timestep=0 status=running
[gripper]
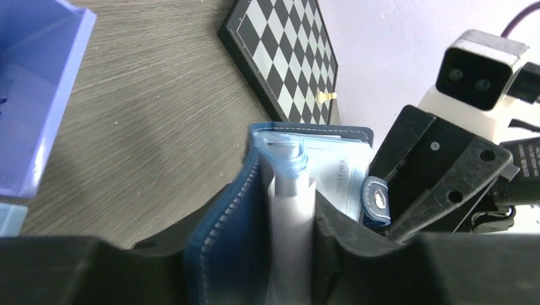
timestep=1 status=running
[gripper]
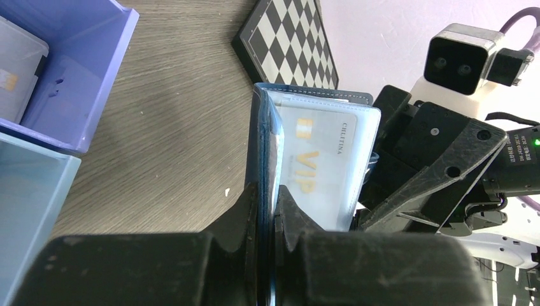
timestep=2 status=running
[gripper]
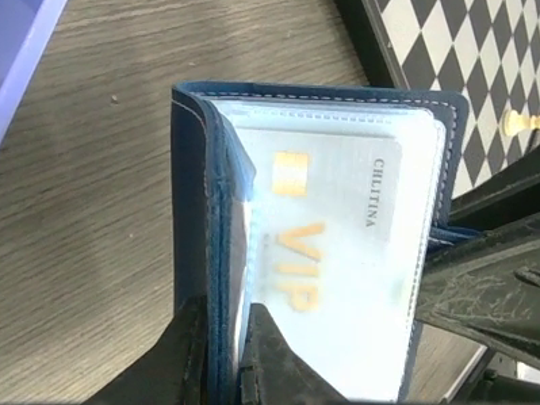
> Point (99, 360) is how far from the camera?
8.5 in.
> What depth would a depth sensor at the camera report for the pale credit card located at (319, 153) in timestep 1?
5.9 in.
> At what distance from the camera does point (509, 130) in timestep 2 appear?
20.5 in.
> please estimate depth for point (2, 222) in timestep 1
4.2 in.
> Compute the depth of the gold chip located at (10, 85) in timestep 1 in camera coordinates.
5.3 in.
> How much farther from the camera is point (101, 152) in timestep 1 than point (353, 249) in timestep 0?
5.1 in.
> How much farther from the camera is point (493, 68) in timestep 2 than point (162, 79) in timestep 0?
9.6 in.
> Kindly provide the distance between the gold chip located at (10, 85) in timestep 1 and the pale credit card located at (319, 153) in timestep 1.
6.3 in.
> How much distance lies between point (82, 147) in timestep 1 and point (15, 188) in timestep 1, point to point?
1.5 in.
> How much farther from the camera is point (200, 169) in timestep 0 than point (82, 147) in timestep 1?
6.6 in.
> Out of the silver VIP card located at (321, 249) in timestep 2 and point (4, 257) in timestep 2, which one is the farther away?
Point (4, 257) in timestep 2.
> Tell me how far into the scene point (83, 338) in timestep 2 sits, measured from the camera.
8.3 in.
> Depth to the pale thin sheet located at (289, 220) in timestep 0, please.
3.4 in.
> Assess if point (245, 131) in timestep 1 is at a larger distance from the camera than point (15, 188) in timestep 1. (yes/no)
Yes.
